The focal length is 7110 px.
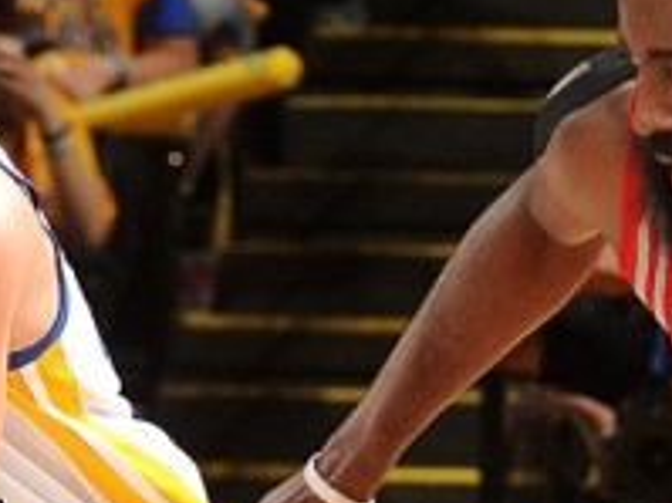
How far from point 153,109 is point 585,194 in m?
6.97

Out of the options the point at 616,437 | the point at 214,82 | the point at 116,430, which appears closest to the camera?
the point at 116,430

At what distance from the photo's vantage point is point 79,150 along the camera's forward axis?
15079mm

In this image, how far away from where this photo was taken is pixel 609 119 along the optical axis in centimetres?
859

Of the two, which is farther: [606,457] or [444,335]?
[606,457]

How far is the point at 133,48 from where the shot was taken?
15944mm

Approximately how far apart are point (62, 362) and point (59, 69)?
23.5ft

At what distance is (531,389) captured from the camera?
1383cm

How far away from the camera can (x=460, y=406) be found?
53.0ft

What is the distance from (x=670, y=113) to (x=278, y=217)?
29.9 ft

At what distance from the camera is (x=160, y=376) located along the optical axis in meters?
15.6

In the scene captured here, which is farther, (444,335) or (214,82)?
(214,82)

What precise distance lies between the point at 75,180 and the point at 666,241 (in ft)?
22.2

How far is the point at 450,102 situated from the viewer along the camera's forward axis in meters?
17.3

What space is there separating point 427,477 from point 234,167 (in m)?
1.24

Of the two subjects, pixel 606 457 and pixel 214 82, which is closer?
pixel 606 457

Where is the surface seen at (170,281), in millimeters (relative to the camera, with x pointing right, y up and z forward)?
(-363, -67, 15599)

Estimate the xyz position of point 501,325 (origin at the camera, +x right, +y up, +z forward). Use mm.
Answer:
(209, -94, 9021)

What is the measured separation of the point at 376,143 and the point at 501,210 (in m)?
8.30

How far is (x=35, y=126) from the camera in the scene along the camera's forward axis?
49.3ft

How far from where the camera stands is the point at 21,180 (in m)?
8.44

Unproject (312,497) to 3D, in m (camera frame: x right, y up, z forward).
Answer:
(-0.03, -0.31, 9.09)

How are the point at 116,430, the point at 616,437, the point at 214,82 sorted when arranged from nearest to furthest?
1. the point at 116,430
2. the point at 616,437
3. the point at 214,82
